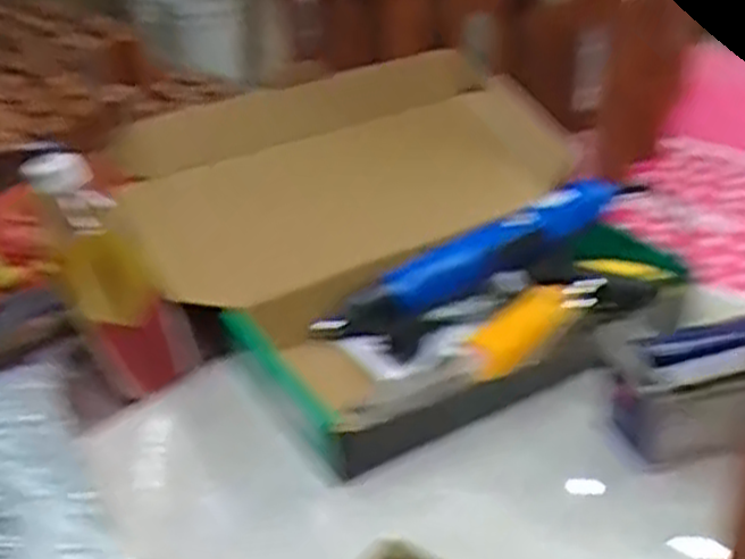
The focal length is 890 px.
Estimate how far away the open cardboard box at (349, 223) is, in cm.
70.2
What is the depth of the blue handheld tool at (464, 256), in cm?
67.4
